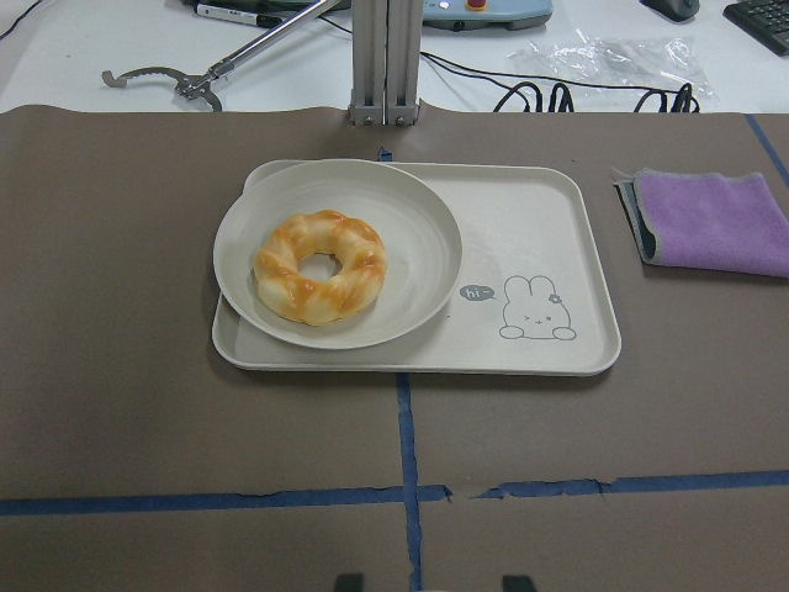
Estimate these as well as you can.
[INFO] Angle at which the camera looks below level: 54°
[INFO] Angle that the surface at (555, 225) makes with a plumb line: 89°
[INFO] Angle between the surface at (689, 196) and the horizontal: 3°
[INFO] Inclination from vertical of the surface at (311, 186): 55°
